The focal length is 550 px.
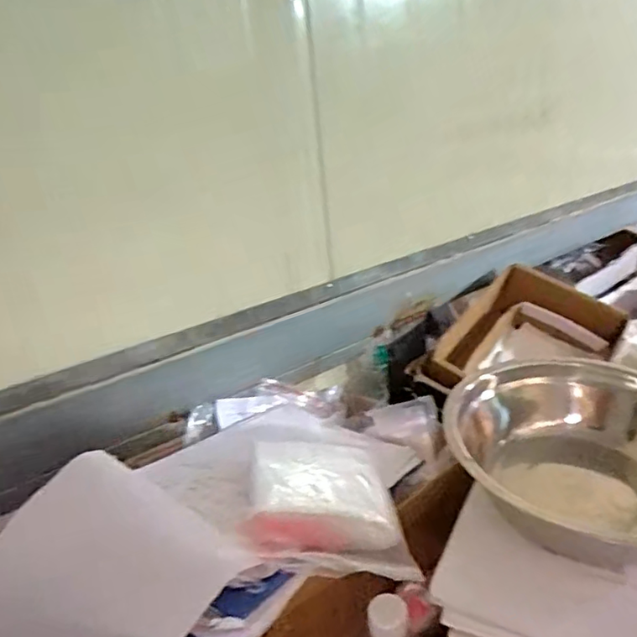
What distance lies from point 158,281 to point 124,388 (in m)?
0.130

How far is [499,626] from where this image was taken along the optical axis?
39.7 centimetres

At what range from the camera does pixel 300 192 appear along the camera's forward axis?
664mm

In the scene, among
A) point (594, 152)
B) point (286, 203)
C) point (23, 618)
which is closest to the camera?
point (23, 618)

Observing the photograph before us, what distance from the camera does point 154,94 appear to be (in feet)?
2.280

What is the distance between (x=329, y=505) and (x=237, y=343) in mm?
274

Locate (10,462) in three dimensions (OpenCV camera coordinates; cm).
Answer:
(-31.3, 14.5, 58.6)

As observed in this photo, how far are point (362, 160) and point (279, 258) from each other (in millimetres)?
330

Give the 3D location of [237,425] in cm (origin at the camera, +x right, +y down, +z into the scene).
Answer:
(-9.8, 12.8, 68.1)

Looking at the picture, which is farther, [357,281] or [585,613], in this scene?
[357,281]

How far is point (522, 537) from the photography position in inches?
17.83

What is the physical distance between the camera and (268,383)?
29.18 inches

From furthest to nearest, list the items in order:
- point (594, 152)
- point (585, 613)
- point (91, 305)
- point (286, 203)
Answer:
point (594, 152), point (286, 203), point (91, 305), point (585, 613)

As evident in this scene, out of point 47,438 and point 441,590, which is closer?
point 441,590

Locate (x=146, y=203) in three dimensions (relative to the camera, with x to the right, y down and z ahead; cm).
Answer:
(-16.5, -11.2, 53.0)

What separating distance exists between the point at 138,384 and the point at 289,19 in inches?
18.76

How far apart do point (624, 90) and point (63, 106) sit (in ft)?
3.598

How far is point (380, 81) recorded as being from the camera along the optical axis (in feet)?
2.581

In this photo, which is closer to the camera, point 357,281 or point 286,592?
point 286,592

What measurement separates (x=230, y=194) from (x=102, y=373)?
9.43 inches

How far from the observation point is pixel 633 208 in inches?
45.40

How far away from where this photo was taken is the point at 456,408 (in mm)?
527

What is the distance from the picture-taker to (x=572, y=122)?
0.999 meters
